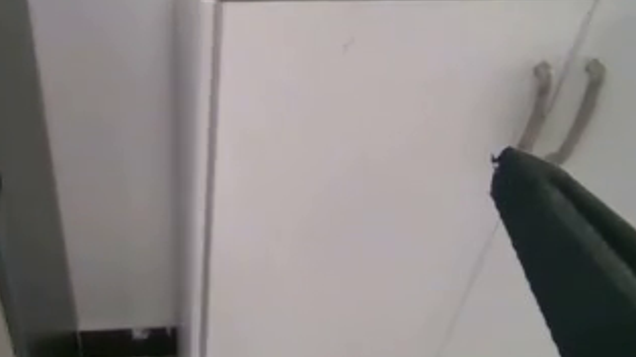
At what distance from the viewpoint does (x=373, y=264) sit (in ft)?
1.643

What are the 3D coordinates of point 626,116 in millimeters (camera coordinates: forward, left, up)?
(452, -189, 38)

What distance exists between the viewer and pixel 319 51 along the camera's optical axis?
0.368 m

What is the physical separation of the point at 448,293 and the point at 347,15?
0.879ft

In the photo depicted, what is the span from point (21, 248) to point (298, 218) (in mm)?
215

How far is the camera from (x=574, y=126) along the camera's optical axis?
438 mm

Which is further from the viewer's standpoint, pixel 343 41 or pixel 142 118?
pixel 142 118

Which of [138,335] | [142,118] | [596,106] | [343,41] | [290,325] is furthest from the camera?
[138,335]

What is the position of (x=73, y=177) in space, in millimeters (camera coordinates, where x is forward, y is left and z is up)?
(665, 256, 1)

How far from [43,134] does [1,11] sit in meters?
0.191

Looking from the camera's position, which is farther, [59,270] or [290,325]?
[59,270]

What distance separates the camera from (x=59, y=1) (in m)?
0.546

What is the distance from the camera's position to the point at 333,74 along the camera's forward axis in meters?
0.381

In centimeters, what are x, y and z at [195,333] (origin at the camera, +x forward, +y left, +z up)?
(51.7, 9.8, -12.4)

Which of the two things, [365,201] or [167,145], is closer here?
[365,201]

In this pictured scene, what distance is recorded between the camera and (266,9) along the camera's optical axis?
0.343 meters

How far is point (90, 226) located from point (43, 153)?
144mm

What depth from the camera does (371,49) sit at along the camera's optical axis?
1.233 feet

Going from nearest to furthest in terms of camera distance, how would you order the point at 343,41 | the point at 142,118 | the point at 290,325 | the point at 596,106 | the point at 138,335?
the point at 343,41 < the point at 596,106 < the point at 290,325 < the point at 142,118 < the point at 138,335

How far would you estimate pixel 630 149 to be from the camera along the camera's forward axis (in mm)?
472

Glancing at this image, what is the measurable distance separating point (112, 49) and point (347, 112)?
28.5 centimetres

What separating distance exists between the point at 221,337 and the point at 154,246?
0.260 m

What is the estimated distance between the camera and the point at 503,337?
23.49 inches
